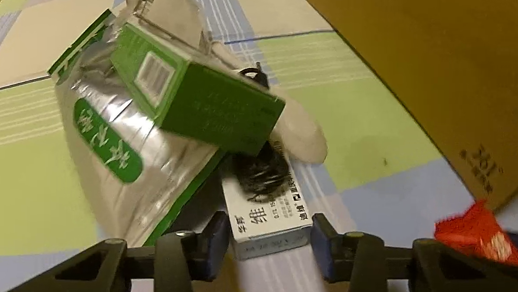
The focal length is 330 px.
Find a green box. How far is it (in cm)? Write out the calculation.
Location: (192, 98)
Edge pixels: (170, 131), (207, 59)
Apparent size = sqrt((207 - 170)^2 + (131 - 59)^2) = 81 px
Real size: about 3.3 cm
Depth = focal length * real size / apparent size = 330 * 3.3 / 81 = 13.4 cm
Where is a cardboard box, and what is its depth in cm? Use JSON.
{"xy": [495, 62], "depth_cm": 16.8}
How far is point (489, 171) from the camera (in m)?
0.193
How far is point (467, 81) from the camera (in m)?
0.194
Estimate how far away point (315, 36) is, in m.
0.307
